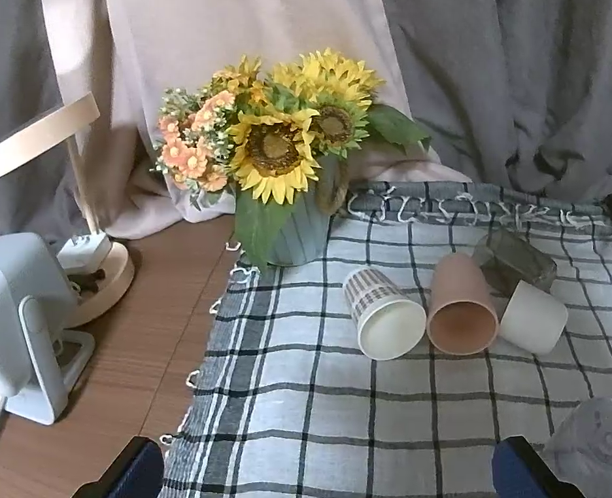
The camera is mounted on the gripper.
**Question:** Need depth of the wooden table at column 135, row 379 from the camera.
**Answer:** 42.2cm

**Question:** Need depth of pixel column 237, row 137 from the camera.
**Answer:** 36.7cm

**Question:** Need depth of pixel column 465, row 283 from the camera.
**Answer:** 39.1cm

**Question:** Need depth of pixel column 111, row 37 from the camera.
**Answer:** 53.1cm

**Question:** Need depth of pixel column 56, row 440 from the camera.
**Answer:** 35.7cm

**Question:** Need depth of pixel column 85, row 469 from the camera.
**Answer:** 32.6cm

